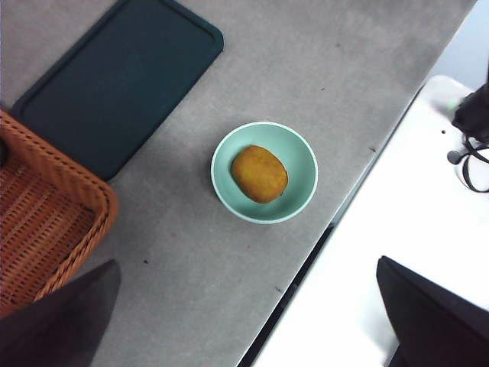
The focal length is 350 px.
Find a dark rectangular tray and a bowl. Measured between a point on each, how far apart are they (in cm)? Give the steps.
Dark rectangular tray: pixel (102, 99), depth ≈ 45.7 cm
Bowl: pixel (277, 138), depth ≈ 41.6 cm
Difference across the image ≈ 23.3 cm
Depth difference = 45.7 − 41.6 = 4.1 cm
Straight-line distance = √(difference across the image² + depth difference²) = √(23.3² + 4.1²) = 23.7 cm
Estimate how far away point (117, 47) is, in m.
0.479
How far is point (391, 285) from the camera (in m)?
0.110
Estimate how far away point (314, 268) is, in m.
0.414
